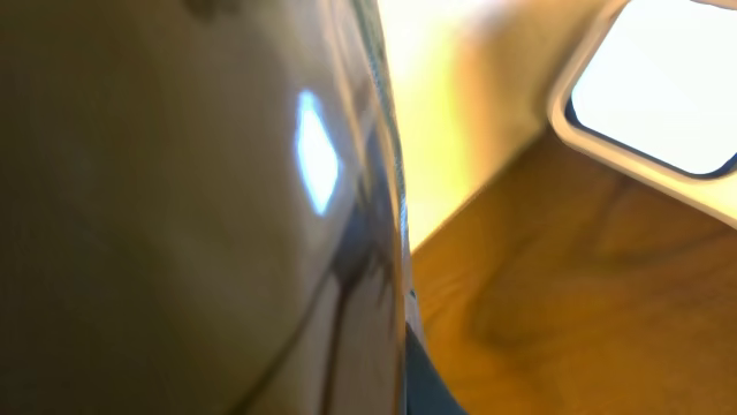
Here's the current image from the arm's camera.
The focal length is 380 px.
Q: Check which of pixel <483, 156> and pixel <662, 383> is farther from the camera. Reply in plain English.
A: Pixel <483, 156> sits farther back.
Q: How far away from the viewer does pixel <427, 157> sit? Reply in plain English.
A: It's 325 mm away.
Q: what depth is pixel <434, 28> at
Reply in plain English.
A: 244 mm, roughly.
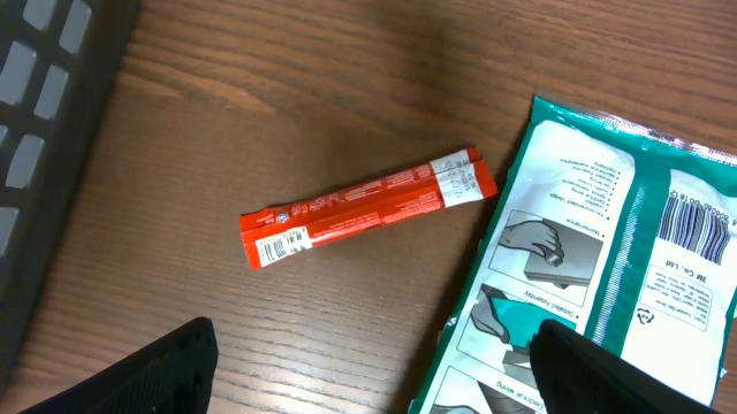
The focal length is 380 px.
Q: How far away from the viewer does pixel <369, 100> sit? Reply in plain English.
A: It's 243 mm away.
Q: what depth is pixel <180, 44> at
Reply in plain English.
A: 243 mm, roughly.
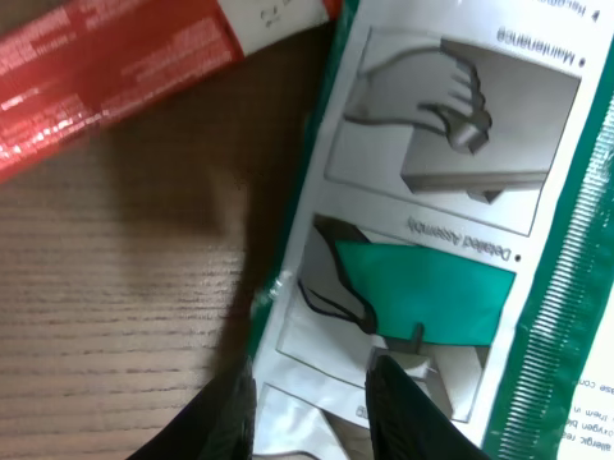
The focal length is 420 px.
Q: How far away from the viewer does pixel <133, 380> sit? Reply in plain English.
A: It's 134 mm away.
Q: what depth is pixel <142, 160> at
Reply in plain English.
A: 118 mm, roughly.
